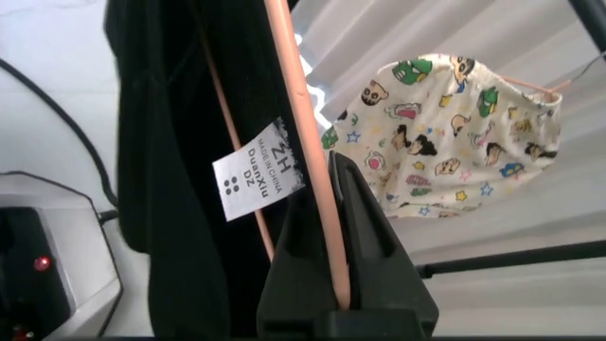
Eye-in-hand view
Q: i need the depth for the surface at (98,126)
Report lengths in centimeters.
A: Depth: 105 centimeters.
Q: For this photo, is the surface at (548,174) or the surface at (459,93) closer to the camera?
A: The surface at (459,93) is nearer.
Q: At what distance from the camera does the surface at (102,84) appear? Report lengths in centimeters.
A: 110 centimeters from the camera.
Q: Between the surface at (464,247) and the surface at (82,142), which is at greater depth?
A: It would be the surface at (464,247).
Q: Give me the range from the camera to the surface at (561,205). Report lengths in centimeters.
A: 94 centimeters or so.
